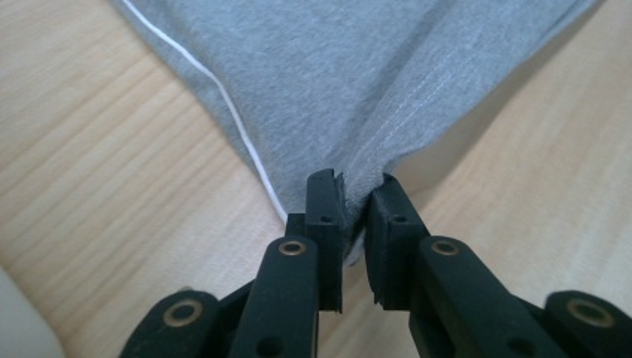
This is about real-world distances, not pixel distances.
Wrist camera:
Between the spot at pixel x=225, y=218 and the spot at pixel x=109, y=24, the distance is 12.2 cm.
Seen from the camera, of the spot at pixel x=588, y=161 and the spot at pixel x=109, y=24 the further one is the spot at pixel x=109, y=24.
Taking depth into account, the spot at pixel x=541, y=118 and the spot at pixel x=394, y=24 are 8.0 cm apart.
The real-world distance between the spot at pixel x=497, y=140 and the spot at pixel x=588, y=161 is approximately 3.8 cm.
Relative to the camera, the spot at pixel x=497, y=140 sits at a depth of 13.8 cm.
